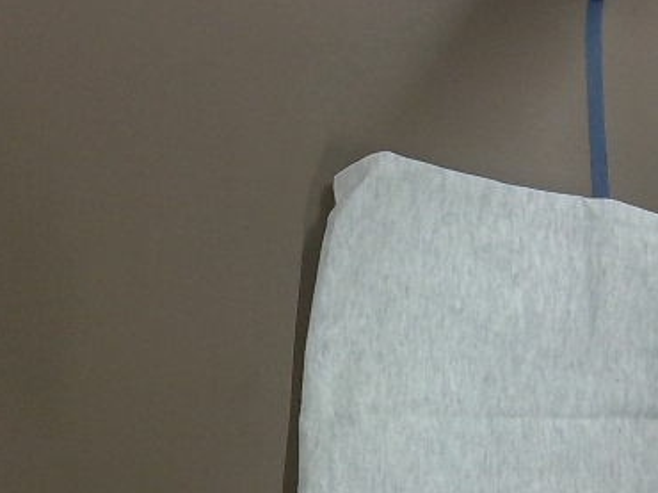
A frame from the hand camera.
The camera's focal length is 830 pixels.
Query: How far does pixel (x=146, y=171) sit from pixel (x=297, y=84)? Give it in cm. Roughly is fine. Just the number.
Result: 9
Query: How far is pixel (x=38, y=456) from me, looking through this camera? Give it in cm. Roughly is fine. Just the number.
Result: 30
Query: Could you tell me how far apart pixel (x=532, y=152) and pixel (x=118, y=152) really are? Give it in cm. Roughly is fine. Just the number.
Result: 21
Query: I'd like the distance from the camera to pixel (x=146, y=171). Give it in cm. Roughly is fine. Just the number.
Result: 36
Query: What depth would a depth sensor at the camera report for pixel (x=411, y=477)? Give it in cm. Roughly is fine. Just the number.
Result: 34
